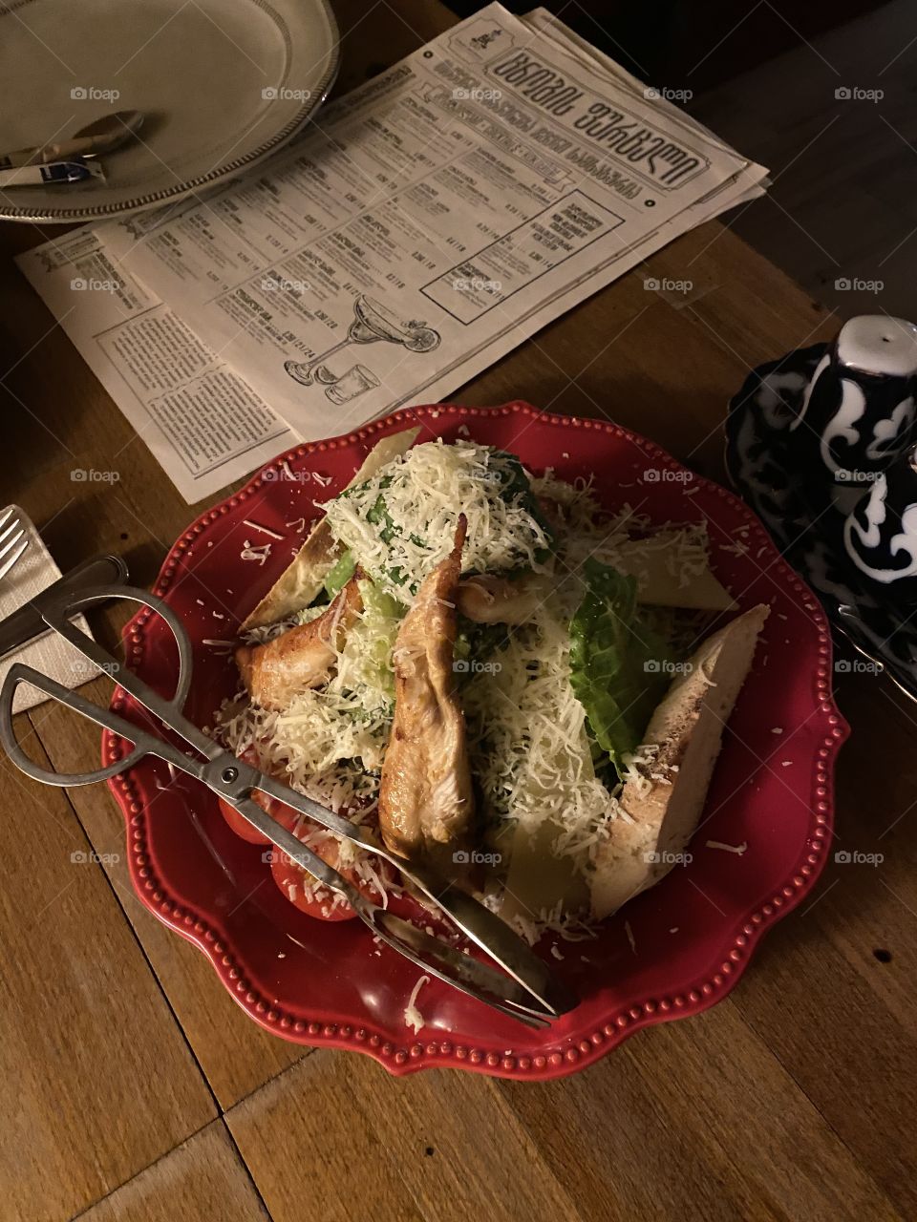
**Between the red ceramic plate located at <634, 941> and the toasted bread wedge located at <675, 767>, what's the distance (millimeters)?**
65 mm

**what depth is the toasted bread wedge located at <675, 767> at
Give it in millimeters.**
392 mm

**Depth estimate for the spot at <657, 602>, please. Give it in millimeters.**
445 mm

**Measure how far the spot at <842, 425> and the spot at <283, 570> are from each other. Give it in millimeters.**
251 mm

